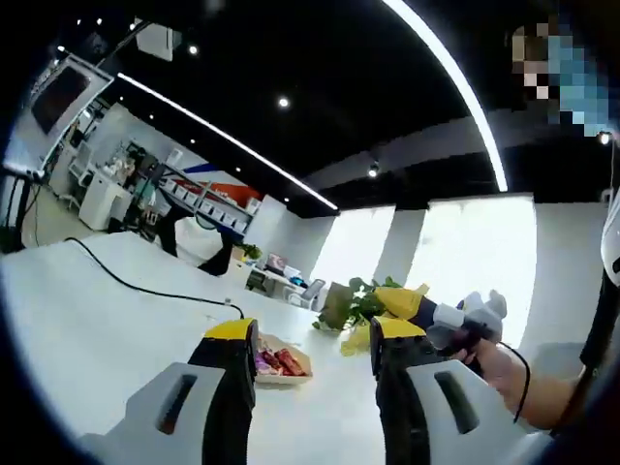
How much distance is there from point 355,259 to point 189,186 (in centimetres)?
420.1

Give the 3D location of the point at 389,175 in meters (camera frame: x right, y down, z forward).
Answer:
(1.184, -0.870, 3.005)

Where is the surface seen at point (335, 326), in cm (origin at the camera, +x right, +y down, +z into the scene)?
(11.0, 52.5, 101.7)

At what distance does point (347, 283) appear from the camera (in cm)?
344.6

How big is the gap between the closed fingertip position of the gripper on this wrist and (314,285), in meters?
2.696

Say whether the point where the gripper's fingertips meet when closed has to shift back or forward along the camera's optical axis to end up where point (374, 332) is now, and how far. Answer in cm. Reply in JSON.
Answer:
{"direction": "back", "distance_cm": 2.7}

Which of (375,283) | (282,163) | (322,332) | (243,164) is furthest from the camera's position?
(243,164)

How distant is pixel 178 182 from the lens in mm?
4099

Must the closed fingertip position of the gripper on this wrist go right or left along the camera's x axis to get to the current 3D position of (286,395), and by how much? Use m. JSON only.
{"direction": "left", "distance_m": 0.048}

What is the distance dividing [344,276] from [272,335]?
321.8 centimetres

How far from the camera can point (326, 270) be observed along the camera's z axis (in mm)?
4032

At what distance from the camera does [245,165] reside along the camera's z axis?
4.711 meters

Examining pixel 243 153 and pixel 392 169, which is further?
pixel 243 153

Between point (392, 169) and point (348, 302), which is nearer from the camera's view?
point (348, 302)

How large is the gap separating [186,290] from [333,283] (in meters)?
0.862

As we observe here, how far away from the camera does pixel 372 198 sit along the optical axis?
386.4cm

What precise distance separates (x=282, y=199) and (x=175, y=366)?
5.655 m

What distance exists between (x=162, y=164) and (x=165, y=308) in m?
5.036

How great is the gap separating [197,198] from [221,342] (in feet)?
16.809

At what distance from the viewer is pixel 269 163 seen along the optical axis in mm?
3560

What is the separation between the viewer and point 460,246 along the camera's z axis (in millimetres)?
2072

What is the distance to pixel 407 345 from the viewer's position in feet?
0.247

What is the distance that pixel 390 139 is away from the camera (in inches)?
88.85

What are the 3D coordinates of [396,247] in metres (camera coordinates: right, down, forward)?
(1.231, 0.257, 2.909)

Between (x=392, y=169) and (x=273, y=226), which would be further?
(x=273, y=226)

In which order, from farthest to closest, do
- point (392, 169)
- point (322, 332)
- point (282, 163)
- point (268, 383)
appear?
point (282, 163) → point (392, 169) → point (322, 332) → point (268, 383)

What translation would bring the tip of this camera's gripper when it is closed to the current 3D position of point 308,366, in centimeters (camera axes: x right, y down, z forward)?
(-1.2, 24.3, 24.4)
